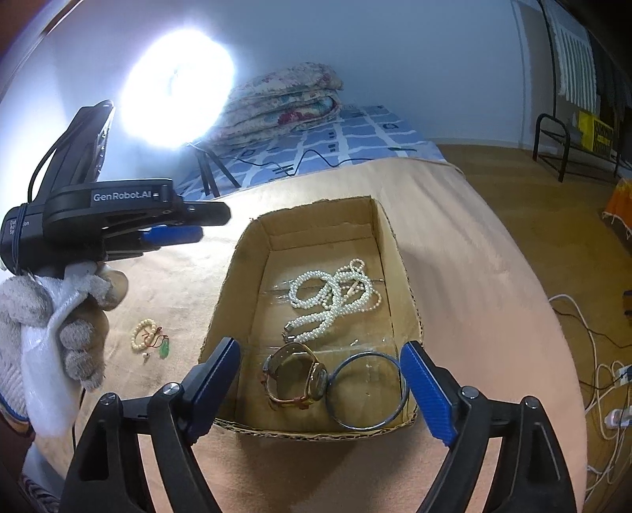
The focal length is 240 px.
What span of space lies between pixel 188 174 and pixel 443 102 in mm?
1607

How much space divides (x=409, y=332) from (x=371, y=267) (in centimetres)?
12.1

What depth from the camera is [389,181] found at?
43.3 centimetres

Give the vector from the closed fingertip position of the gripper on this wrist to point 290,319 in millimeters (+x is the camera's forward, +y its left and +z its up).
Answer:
(135, 30, -13)

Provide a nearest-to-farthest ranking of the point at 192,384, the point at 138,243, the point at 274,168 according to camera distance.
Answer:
the point at 192,384 < the point at 138,243 < the point at 274,168

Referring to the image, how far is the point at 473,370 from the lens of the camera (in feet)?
0.59

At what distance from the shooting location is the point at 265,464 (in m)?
0.17

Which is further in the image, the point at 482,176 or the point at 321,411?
the point at 482,176

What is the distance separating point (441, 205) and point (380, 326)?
0.24 m

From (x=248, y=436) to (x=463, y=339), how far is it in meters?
0.23

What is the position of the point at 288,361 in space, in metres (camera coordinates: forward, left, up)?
(0.224, 0.028, -0.084)

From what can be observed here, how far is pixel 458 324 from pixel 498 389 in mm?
83

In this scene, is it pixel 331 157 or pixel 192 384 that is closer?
pixel 192 384

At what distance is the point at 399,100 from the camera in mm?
1192

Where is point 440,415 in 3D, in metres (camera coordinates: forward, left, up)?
(0.067, -0.043, -0.049)

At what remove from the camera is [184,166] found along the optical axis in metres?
0.96

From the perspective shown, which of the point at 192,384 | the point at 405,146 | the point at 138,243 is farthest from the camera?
the point at 405,146

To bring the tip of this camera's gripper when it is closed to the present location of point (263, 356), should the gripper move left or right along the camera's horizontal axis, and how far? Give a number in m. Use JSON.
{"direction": "left", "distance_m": 0.057}

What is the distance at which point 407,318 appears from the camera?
186 millimetres

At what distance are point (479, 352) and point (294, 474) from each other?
20.4cm

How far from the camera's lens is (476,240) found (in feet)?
0.93

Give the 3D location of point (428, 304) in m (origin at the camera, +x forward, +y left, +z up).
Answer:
(0.241, -0.119, -0.032)

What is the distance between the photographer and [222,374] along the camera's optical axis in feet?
0.29

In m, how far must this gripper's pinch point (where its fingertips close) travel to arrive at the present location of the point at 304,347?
0.10

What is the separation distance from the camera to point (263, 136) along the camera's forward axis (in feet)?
3.25

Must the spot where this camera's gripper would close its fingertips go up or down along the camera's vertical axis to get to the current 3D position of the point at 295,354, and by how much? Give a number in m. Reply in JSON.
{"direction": "down", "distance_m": 0.041}

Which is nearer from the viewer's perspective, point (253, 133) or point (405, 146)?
point (405, 146)
